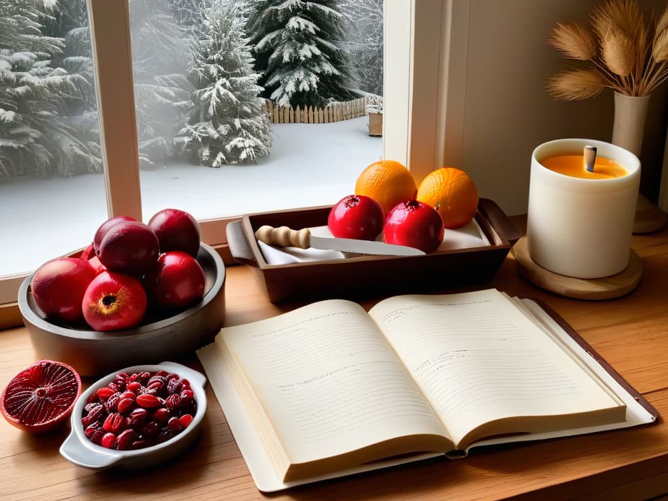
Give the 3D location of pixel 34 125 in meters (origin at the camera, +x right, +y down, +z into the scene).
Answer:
(-0.44, -0.18, 1.04)

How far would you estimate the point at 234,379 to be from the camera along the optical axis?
3.02ft

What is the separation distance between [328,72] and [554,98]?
0.43 meters

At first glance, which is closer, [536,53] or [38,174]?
[38,174]

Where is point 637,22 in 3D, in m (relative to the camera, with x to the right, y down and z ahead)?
(0.49, -0.37, 1.16)

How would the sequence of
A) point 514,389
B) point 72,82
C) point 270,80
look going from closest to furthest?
point 514,389 → point 72,82 → point 270,80

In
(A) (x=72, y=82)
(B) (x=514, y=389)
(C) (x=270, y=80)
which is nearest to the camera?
(B) (x=514, y=389)

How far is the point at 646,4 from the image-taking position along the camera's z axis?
1.33 m

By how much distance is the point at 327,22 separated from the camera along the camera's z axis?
1.24 metres

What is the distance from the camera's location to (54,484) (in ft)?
2.54

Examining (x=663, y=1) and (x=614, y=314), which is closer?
(x=614, y=314)

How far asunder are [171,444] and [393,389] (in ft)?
0.86

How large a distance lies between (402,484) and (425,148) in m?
0.69

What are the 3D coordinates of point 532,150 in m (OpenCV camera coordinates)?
(0.38, -0.19, 1.37)

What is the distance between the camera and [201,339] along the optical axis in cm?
98

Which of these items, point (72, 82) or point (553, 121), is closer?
point (72, 82)

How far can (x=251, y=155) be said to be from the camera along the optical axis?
4.14ft

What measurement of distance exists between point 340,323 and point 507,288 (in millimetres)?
331

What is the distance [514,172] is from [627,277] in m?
0.33

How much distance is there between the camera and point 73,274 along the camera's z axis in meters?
0.93

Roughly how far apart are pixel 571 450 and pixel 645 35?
70 cm

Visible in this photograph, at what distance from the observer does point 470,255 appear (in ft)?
3.59

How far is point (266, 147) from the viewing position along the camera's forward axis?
4.17 feet
